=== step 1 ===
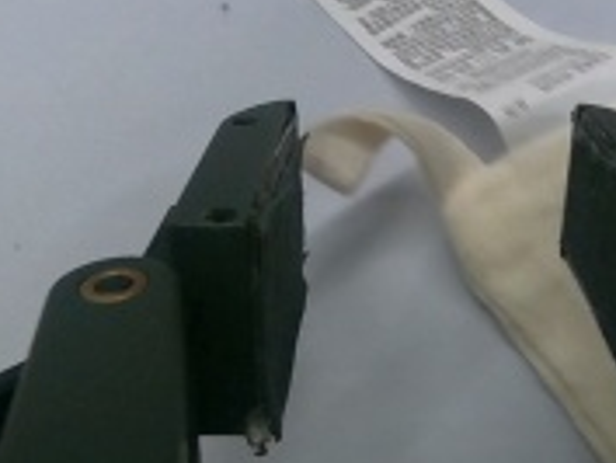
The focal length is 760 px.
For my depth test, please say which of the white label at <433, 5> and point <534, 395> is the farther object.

The white label at <433, 5>.

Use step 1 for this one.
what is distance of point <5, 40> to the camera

Approximately 155 mm.

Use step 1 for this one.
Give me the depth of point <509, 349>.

Approximately 114 mm.

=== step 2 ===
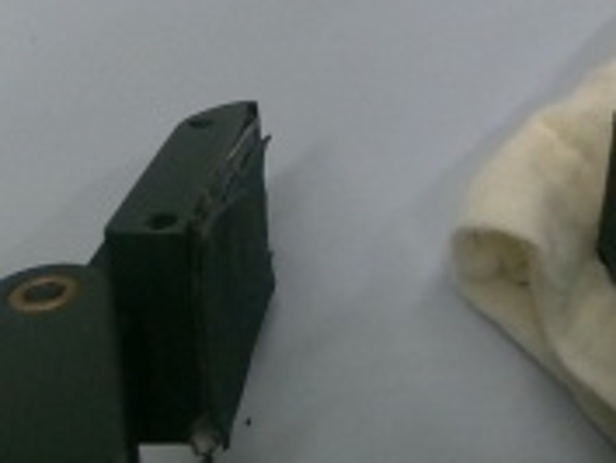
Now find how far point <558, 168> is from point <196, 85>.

Approximately 60 mm.

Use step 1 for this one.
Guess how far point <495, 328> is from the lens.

Approximately 116 mm.

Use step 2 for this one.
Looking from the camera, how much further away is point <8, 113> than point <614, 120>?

Approximately 36 mm.

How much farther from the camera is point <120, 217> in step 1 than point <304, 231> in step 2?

21 mm.

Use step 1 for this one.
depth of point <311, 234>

Approximately 127 mm.

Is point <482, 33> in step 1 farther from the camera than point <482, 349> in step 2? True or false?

True.

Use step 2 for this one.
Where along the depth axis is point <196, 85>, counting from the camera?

Approximately 123 mm.

